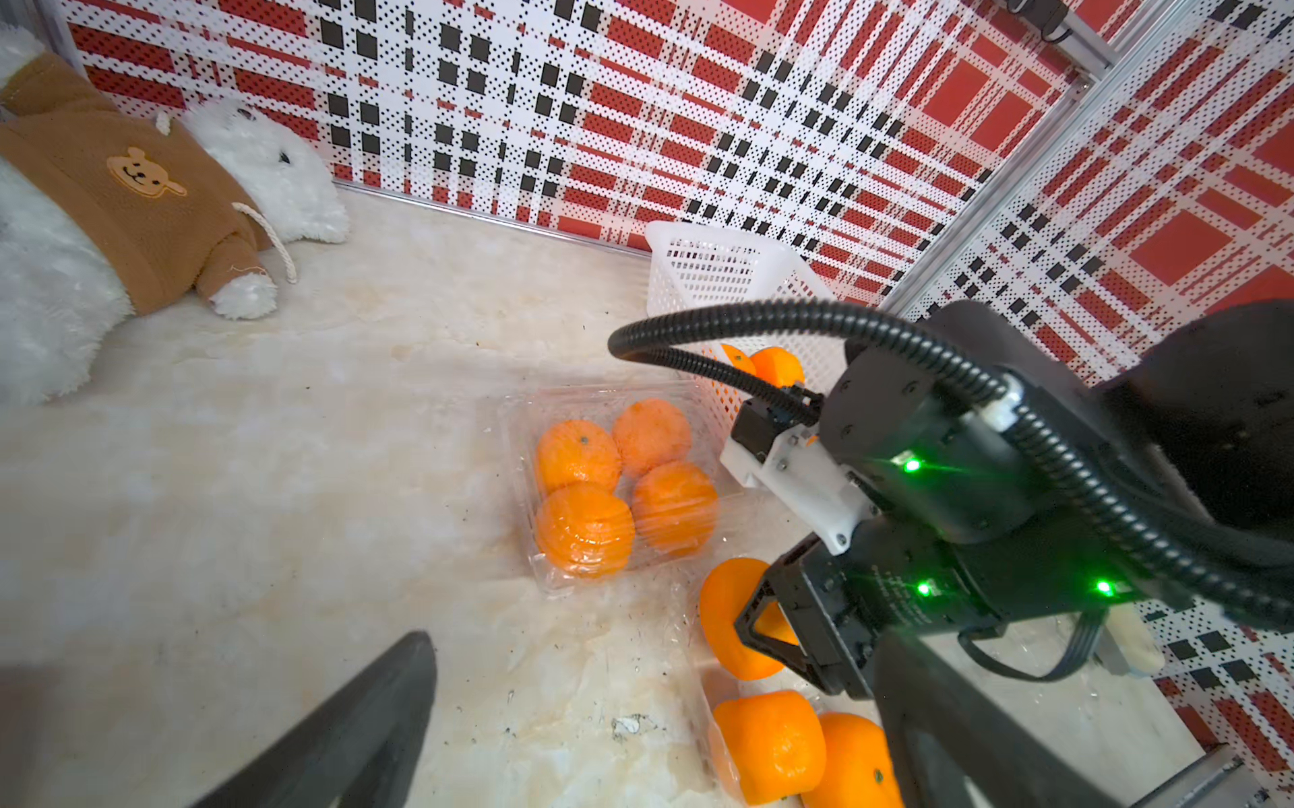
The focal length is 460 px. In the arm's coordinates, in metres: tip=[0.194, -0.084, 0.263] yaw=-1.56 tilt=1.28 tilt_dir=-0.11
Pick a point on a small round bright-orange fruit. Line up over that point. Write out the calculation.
Small round bright-orange fruit: pixel (654, 433)
Going straight down, the gripper lands at: (491, 802)
Gap right in the image ≈ 0.073 m
Gap up in the image ≈ 0.230 m
Image right, in the arm's axes = (cos(yaw), sin(yaw)) = (cos(-1.56), sin(-1.56)) = (0.011, -1.000)
Image up, in the arm's axes = (-sin(yaw), cos(yaw)) = (1.000, 0.011)
Move = gap right × image right + gap up × image up = 0.073 × (0.011, -1.000) + 0.230 × (1.000, 0.011) = (0.231, -0.070) m
New position = tip + move = (0.194, -0.084) + (0.231, -0.070) = (0.425, -0.154) m
Distance to move = √(0.231² + (-0.070)²) = 0.241 m
Lined up before moving (within 0.02 m)? 0.241 ≥ 0.02, so no
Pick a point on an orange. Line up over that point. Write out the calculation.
Orange: pixel (770, 728)
Going straight down, the gripper lands at: (491, 802)
Gap right in the image ≈ 0.153 m
Gap up in the image ≈ 0.033 m
Image right, in the arm's axes = (cos(yaw), sin(yaw)) = (cos(-1.56), sin(-1.56)) = (0.011, -1.000)
Image up, in the arm's axes = (-sin(yaw), cos(yaw)) = (1.000, 0.011)
Move = gap right × image right + gap up × image up = 0.153 × (0.011, -1.000) + 0.033 × (1.000, 0.011) = (0.035, -0.153) m
New position = tip + move = (0.194, -0.084) + (0.035, -0.153) = (0.229, -0.237) m
Distance to move = √(0.035² + (-0.153)²) = 0.157 m
Lined up before moving (within 0.02 m)? 0.157 ≥ 0.02, so no
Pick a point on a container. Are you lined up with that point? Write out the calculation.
Container: pixel (536, 411)
Going straight down, the gripper lands at: (491, 802)
Gap right in the image ≈ -0.025 m, after correcting for the viewing angle (in raw pixels, the point is right of the landing spot)
Gap up in the image ≈ 0.274 m
Image right, in the arm's axes = (cos(yaw), sin(yaw)) = (cos(-1.56), sin(-1.56)) = (0.011, -1.000)
Image up, in the arm's axes = (-sin(yaw), cos(yaw)) = (1.000, 0.011)
Move = gap right × image right + gap up × image up = -0.025 × (0.011, -1.000) + 0.274 × (1.000, 0.011) = (0.274, 0.028) m
New position = tip + move = (0.194, -0.084) + (0.274, 0.028) = (0.468, -0.056) m
Distance to move = √(0.274² + 0.028²) = 0.275 m
Lined up (within 0.02 m)? 0.275 ≥ 0.02, so no
